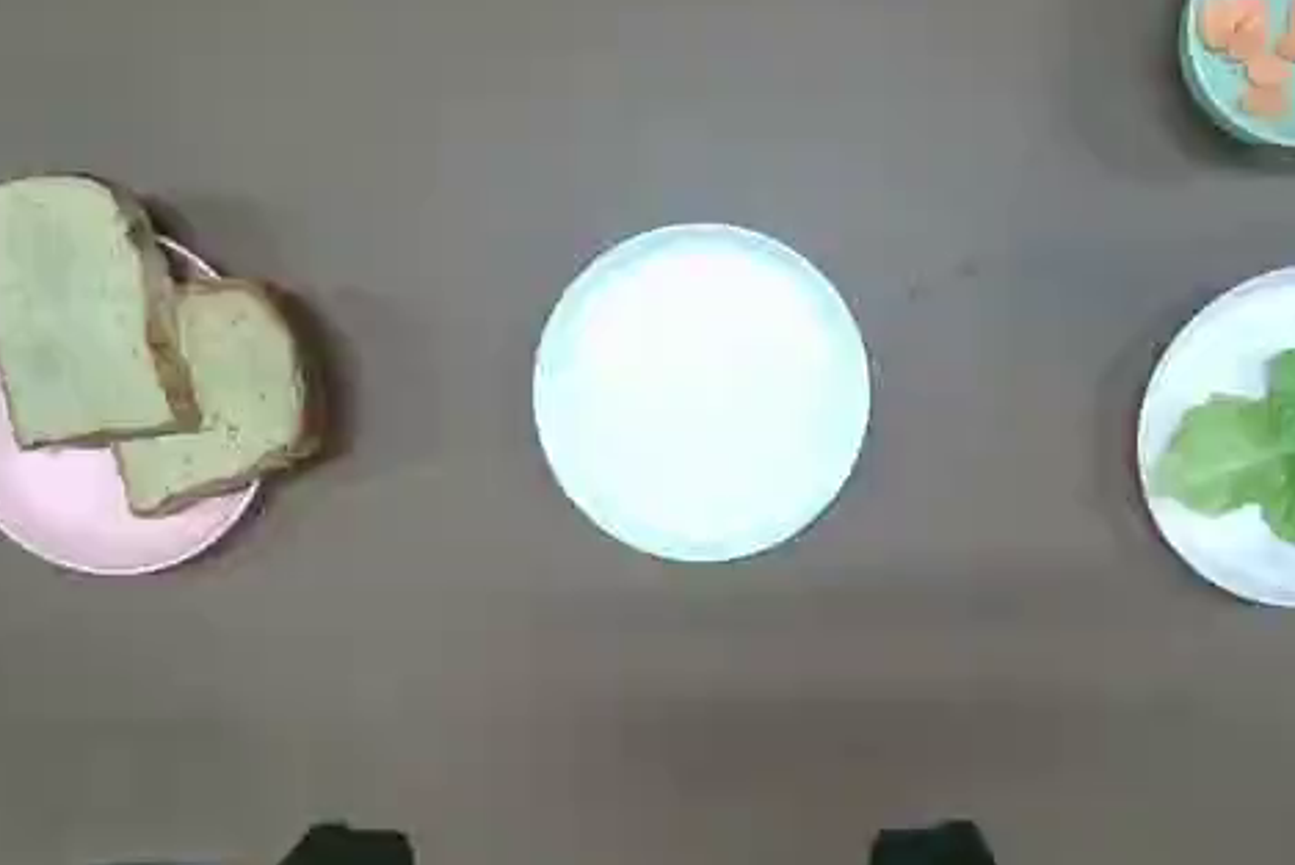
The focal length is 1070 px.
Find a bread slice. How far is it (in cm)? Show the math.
Position in the image: (73, 277)
Edge pixels: (51, 178), (104, 444)
Size in the image = √((104 - 51)² + (444 - 178)²) = 271 px
Real size ≈ 14.2 cm
Distance = focal length · real size / size in the image = 1070 · 14.2 / 271 = 56.1 cm
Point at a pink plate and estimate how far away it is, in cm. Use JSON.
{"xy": [53, 498], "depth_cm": 62.5}
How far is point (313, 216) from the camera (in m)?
0.608
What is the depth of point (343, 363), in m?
0.617
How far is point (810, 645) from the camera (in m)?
0.621
